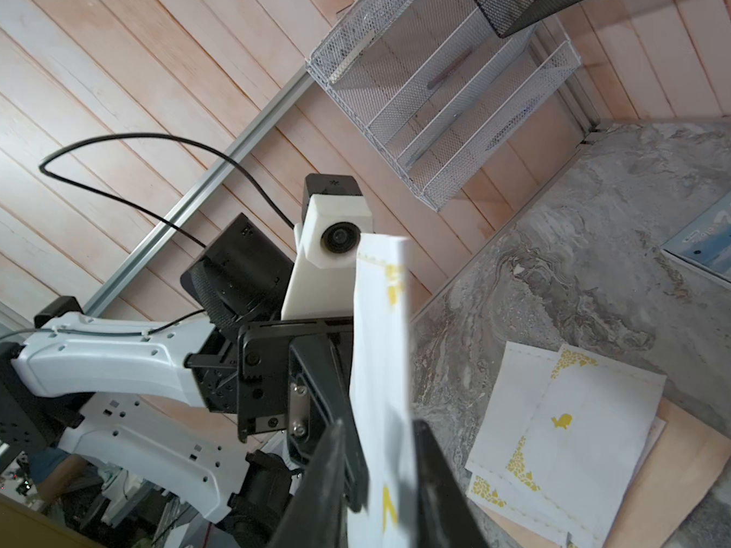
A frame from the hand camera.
sideways offset the stationery paper @ 576,453 vs gripper
Answer: right: 18.0 cm
For pointing straight at the stationery paper @ 576,453, is the needed shift up or down in the camera frame?
Answer: down
With 25 cm more along my pointing direction, would I still be short of the stationery paper @ 576,453? (yes/no)
Answer: no
